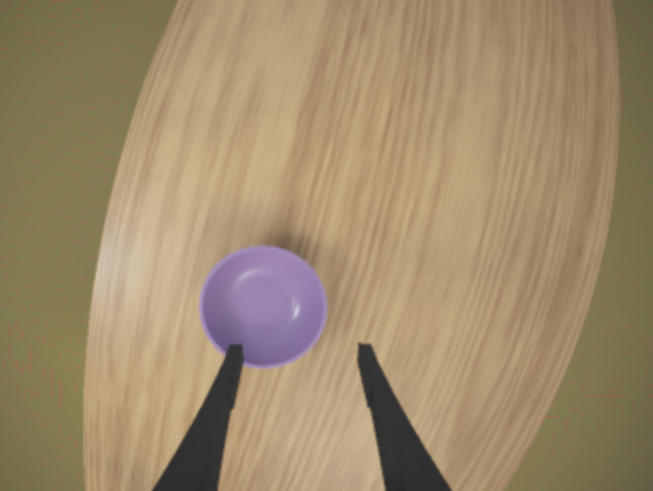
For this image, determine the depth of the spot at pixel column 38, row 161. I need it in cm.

83cm

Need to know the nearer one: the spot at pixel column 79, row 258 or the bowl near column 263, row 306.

The bowl near column 263, row 306

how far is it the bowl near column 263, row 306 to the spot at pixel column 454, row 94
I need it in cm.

27cm

